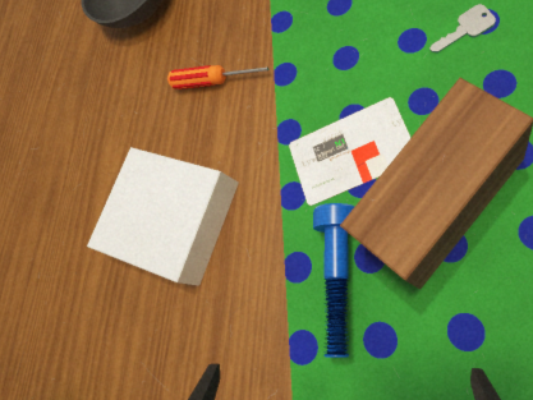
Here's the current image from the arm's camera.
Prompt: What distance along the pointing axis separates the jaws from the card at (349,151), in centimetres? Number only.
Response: 20.1

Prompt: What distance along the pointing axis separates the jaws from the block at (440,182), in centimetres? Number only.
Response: 10.8

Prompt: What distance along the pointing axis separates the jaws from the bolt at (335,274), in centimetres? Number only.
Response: 12.9

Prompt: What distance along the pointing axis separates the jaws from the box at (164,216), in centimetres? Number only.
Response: 18.1

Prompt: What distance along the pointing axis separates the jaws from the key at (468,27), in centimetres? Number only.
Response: 23.3

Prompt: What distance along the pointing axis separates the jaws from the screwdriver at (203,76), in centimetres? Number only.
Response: 26.4

